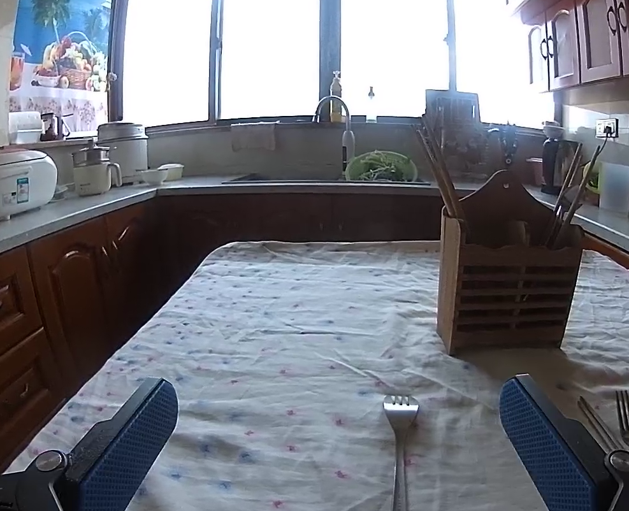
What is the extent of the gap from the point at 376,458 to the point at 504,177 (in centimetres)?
31.7

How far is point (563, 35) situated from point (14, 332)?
2.201 meters

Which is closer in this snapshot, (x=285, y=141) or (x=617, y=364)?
(x=617, y=364)

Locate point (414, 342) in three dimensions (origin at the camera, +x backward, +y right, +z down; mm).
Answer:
(-404, 106, 93)

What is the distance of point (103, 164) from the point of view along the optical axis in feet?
4.570

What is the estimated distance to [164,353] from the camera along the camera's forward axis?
1.251ft

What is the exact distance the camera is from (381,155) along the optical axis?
65.74 inches

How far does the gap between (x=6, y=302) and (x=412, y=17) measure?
2.209 m

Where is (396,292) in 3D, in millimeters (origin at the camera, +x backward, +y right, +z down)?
(-540, 114, 51)

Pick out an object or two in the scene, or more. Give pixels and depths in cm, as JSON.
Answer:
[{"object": "rice cooker", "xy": [9, 181], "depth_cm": 92.9}, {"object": "chopsticks", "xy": [598, 425], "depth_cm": 23.9}, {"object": "steel fork", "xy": [398, 491], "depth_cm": 21.3}, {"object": "wooden utensil holder", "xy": [506, 288], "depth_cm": 35.6}, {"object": "cloth-covered table", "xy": [290, 331], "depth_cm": 43.3}]

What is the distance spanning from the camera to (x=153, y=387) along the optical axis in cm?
9.3

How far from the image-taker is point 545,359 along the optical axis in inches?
13.66

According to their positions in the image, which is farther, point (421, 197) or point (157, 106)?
point (157, 106)

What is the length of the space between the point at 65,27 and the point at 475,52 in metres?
2.227

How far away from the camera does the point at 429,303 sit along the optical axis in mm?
501

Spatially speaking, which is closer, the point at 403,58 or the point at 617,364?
the point at 617,364

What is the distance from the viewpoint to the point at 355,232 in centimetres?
143.8

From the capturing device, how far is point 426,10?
5.956ft
